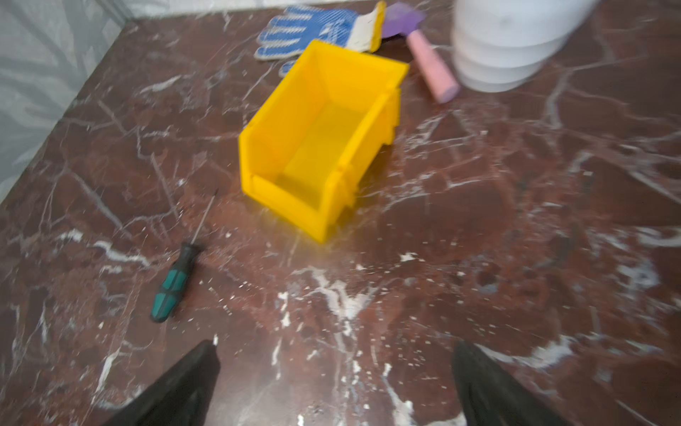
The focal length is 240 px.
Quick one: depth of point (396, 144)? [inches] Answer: approximately 11.8 in
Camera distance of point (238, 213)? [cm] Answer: approximately 31.4 cm
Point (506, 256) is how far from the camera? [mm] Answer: approximately 230 mm
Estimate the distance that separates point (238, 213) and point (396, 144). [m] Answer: approximately 0.219 m
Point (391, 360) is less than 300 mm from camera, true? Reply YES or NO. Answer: YES
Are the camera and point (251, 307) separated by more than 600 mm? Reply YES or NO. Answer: NO
